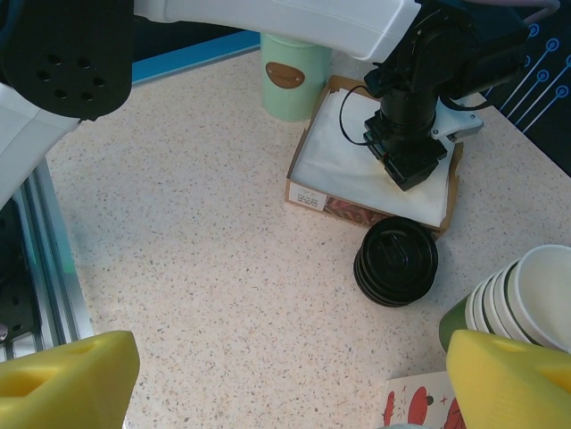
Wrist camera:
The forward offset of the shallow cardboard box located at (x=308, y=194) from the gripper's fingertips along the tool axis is 356mm.
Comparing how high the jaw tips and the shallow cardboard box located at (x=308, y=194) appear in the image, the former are lower.
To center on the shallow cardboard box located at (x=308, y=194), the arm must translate right.
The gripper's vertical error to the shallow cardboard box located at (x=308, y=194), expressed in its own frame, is 103mm down.
